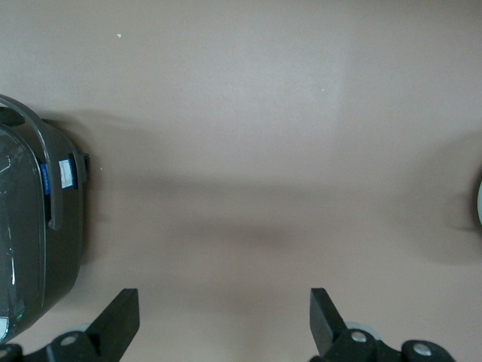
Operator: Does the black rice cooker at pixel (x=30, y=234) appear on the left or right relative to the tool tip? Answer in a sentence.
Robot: That's left.
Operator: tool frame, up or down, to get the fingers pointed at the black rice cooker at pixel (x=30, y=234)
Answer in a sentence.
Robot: Move down.
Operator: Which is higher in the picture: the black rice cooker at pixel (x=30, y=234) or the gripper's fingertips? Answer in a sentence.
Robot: The black rice cooker at pixel (x=30, y=234) is higher in the picture.
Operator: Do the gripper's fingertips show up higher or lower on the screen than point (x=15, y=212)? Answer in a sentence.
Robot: The gripper's fingertips are lower in the photo.
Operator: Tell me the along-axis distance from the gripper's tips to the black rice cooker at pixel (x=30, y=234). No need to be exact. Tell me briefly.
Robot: 26 centimetres.
